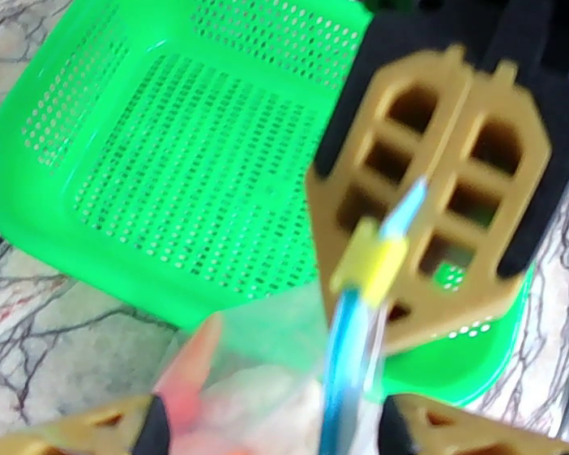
The z-distance from the camera to the point at (165, 187) is 417 millimeters.
From the viewpoint of this photo, the point at (42, 204) is 376 millimeters away.
Measured from the camera, the point at (331, 5) is 378 millimeters away.
From where the picture was taken, the point at (185, 74) is about 446 millimeters away.
The point at (68, 237) and the point at (165, 187) sit about 86 millimeters from each other.
The depth at the point at (126, 323) is 386 millimeters.
The real-world distance between the point at (126, 323) and the point at (331, 5) is approximately 281 millimeters.
